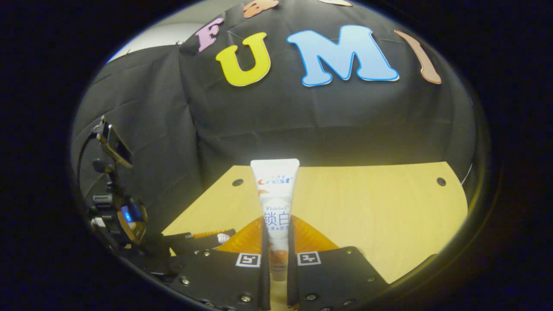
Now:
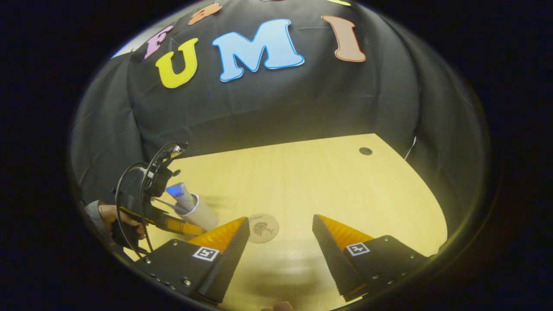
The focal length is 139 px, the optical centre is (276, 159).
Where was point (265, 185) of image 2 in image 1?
[356, 217]
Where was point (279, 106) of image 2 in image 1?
[371, 123]
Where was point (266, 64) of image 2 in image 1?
[359, 73]
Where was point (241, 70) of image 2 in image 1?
[329, 75]
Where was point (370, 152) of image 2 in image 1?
[444, 183]
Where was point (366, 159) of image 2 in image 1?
[442, 190]
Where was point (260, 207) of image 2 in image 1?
[351, 244]
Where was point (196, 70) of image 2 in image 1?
[270, 69]
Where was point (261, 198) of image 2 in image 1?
[352, 233]
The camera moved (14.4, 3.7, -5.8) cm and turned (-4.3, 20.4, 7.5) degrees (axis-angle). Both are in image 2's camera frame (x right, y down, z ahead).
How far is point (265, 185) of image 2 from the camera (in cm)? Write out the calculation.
Match in image 1: (356, 217)
Lens distortion: too large to triangulate
Depth by eye ~ 41.5 cm
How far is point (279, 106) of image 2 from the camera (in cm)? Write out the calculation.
Match in image 1: (371, 123)
Lens distortion: too large to triangulate
Depth by eye ~ 52.6 cm
